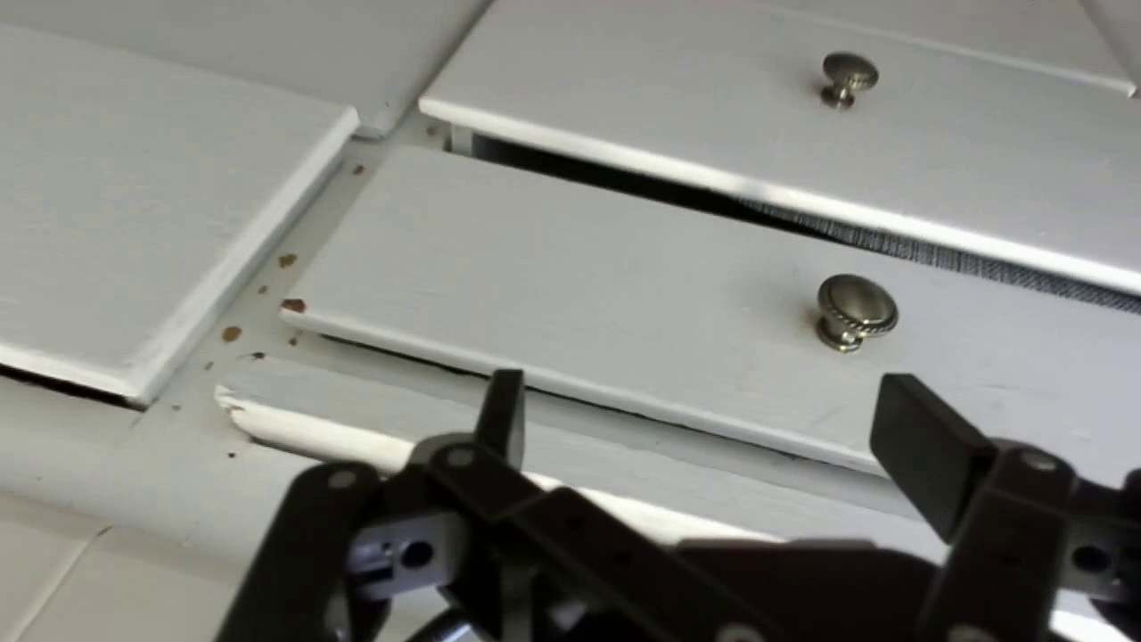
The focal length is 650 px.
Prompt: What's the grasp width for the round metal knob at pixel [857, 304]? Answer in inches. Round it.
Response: I'd estimate 1 in.

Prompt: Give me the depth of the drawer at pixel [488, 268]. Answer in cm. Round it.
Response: Looks like 25 cm.

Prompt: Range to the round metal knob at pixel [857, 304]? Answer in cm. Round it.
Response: The round metal knob at pixel [857, 304] sits about 24 cm away.

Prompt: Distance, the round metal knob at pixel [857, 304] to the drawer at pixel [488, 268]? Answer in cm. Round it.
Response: Roughly 14 cm in a straight line.

